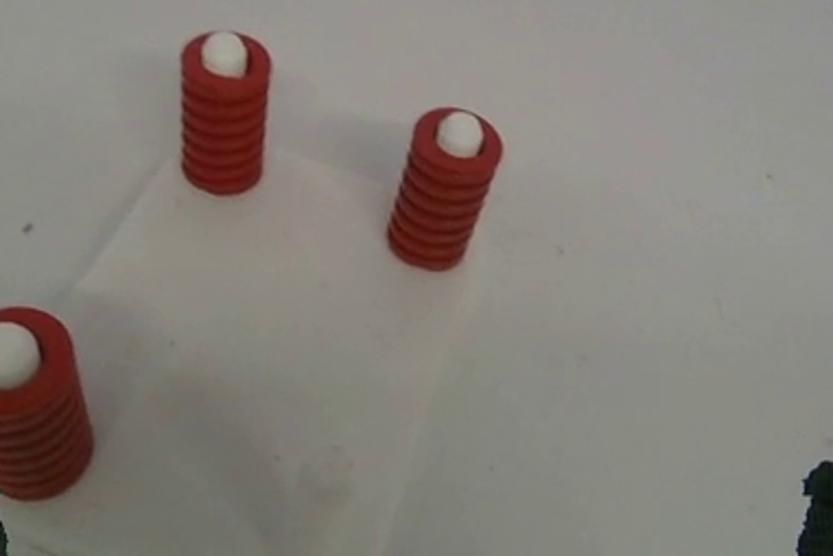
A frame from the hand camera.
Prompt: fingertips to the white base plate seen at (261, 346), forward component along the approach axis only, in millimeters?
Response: 161 mm

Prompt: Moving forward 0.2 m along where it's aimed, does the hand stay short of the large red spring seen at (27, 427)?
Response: no

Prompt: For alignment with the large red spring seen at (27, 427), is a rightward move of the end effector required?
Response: no

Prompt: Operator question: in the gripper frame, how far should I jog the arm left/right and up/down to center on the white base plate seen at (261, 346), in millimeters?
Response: left 41 mm, down 84 mm

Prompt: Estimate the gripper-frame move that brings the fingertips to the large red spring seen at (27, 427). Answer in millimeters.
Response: left 87 mm, down 61 mm, forward 92 mm

